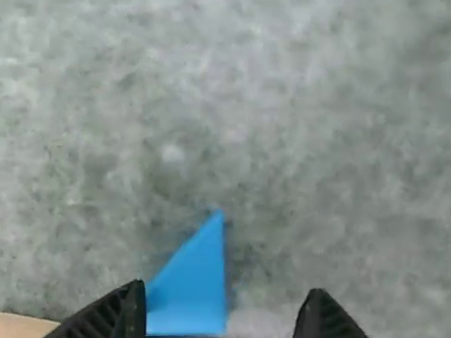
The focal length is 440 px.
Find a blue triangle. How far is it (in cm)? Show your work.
Position in the image: (186, 293)
Edge pixels: (159, 273), (224, 273)
Apparent size = 224 - 159 = 65 px
Physical size ≈ 1.8 cm
Distance from the camera = focal length * physical size / apparent size = 440 * 1.8 / 65 = 12.2 cm
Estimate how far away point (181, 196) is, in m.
0.126
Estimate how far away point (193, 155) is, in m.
0.123
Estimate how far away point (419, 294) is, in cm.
12.7
